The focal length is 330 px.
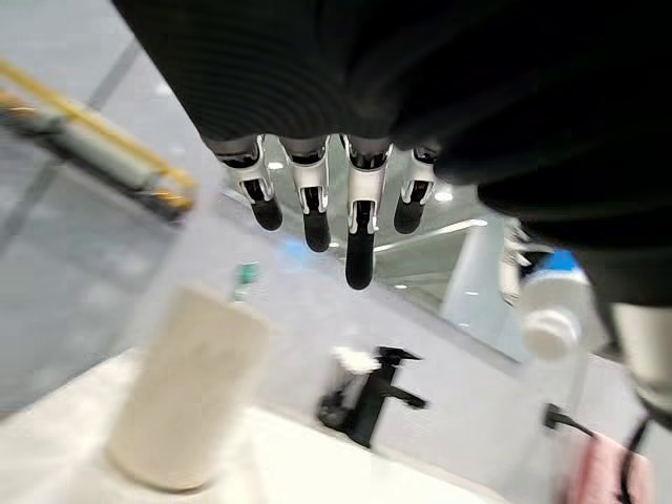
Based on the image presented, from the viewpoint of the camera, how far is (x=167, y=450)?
0.20m

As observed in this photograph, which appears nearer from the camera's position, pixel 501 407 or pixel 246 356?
pixel 246 356

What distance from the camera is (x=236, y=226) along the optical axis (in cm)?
57.0

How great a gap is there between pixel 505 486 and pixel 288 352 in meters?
0.64

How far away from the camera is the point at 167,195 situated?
507 millimetres

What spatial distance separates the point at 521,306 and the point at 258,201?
233mm

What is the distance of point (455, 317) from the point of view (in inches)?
29.98

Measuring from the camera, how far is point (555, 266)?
0.26 metres

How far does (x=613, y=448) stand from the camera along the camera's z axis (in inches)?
30.85

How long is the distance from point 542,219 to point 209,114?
8.1cm

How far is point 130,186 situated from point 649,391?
59.5 centimetres

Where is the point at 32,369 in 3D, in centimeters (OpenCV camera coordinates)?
(-41.8, 13.1, 43.9)

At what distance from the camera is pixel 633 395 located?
3.378ft

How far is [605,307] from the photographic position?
13.6 centimetres

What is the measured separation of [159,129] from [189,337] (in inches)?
17.09

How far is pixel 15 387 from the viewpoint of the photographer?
1.408 feet

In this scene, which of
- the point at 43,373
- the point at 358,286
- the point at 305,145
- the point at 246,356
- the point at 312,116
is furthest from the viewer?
the point at 43,373

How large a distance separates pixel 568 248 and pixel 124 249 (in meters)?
0.56

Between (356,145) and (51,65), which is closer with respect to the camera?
(356,145)

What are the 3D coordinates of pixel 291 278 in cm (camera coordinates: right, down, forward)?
(-9.6, 1.3, 60.5)

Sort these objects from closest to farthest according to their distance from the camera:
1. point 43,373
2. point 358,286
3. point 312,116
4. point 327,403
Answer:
1. point 312,116
2. point 358,286
3. point 43,373
4. point 327,403

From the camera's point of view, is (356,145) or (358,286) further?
(358,286)

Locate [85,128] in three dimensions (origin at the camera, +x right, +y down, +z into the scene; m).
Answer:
(-0.348, -0.194, 0.442)
